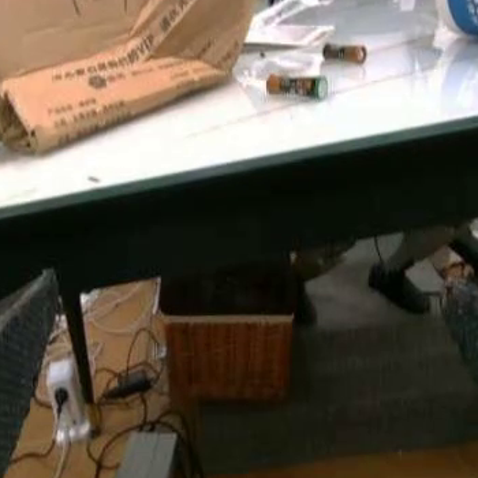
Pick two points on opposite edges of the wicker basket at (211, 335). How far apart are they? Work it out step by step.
Actual size ≈ 29.3 cm
Endpoints: (166, 338), (291, 330)
Apparent size = √((291 - 166)² + (338 - 330)²) = 125 px
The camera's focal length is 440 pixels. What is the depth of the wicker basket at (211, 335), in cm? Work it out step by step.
Distance = focal length · actual size / apparent size = 440 · 29.3 / 125 = 103.1 cm
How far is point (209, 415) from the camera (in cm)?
108.1
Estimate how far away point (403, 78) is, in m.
0.28
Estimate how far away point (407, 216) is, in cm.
22.2
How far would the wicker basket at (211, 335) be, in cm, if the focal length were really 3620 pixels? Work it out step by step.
Distance = focal length · actual size / apparent size = 3620 · 29.3 / 125 = 848.5 cm
